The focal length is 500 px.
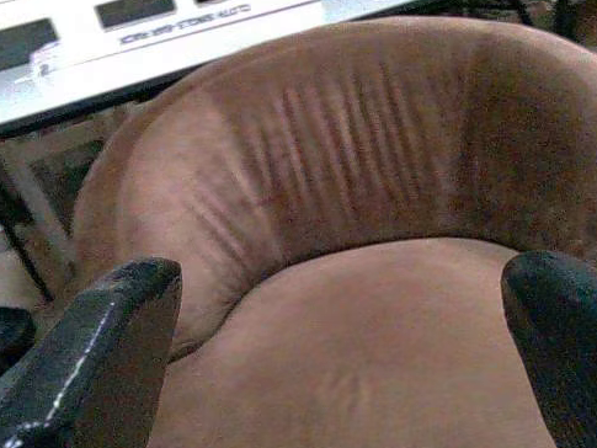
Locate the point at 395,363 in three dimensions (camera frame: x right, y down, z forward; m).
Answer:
(0.123, 0.177, 0.632)

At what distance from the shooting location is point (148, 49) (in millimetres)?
1174

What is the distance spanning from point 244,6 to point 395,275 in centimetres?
82.4

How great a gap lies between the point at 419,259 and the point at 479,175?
168mm

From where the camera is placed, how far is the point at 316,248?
907 mm

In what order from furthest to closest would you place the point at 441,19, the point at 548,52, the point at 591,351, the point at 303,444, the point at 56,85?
the point at 56,85
the point at 441,19
the point at 548,52
the point at 303,444
the point at 591,351

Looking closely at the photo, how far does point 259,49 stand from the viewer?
2.927 feet

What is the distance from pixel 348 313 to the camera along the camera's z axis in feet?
2.427

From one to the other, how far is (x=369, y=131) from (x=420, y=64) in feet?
0.452

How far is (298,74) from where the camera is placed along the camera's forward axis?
34.09 inches

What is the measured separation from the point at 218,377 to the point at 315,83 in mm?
504

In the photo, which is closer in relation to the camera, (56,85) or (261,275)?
(261,275)

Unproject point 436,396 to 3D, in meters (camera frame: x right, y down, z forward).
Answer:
(0.161, 0.203, 0.585)

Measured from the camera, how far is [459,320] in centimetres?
68.0

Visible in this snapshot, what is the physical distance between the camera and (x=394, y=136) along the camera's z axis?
0.854m

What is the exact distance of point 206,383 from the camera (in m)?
0.697

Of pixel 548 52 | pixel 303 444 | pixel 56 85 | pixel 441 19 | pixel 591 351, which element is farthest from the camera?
pixel 56 85

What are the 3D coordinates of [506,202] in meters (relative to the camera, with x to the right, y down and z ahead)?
(0.332, -0.034, 0.800)

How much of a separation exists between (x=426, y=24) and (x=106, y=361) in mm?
915

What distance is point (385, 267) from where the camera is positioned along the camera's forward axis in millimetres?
832

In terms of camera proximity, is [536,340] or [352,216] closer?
[536,340]

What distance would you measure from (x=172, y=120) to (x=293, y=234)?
27.9 centimetres
